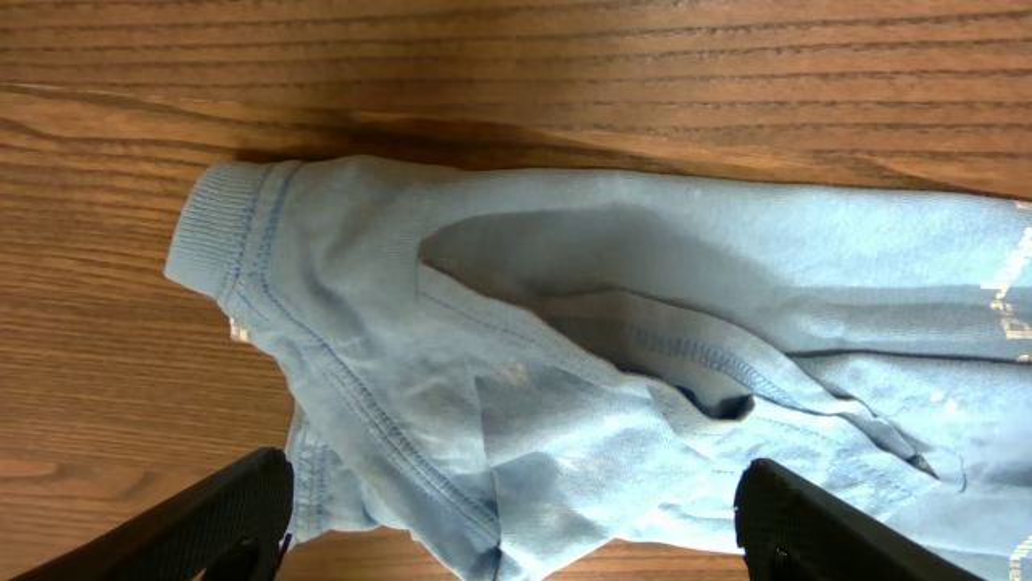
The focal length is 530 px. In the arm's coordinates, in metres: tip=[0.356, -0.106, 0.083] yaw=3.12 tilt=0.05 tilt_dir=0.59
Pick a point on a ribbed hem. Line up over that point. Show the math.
Ribbed hem: at (202, 267)
Spot straight below the gripper: (524, 303)
Gap right in the image ≈ -0.091 m
Gap up in the image ≈ 0.010 m
Image right, in the arm's axes = (cos(yaw), sin(yaw)) = (cos(3.12), sin(3.12)) = (-1.000, 0.022)
Image up, in the arm's axes = (-sin(yaw), cos(yaw)) = (-0.022, -1.000)
Move = gap right × image right + gap up × image up = -0.091 × (-1.000, 0.022) + 0.010 × (-0.022, -1.000) = (0.091, -0.012) m
Target = tip + move = (0.356, -0.106) + (0.091, -0.012) = (0.447, -0.118) m
Distance to move = √(0.091² + (-0.012)²) = 0.092 m
Lined up to begin with (within 0.02 m)? 0.092 ≥ 0.02, so no
